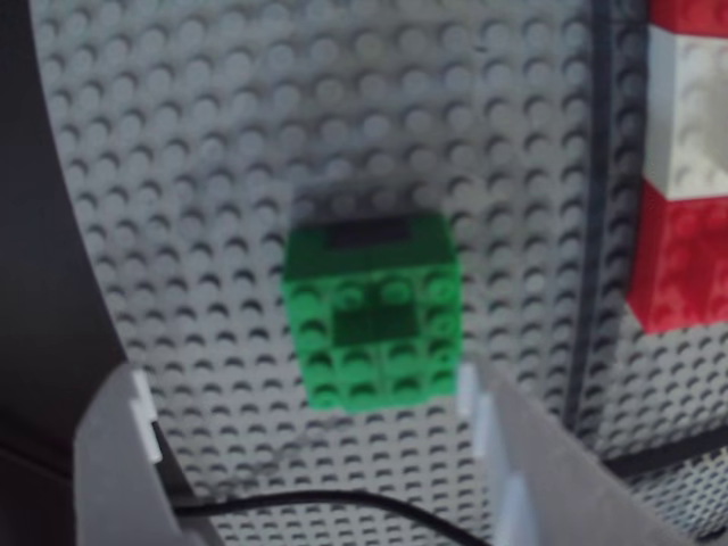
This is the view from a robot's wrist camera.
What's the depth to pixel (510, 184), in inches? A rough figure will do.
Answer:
Around 5 in
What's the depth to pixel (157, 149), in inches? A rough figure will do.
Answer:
Around 5 in
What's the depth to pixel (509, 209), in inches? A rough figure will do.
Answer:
Around 5 in
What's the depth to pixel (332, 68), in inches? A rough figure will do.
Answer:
Around 4 in
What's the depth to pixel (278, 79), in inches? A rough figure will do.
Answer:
Around 4 in
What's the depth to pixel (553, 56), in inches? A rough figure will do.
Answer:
Around 4 in
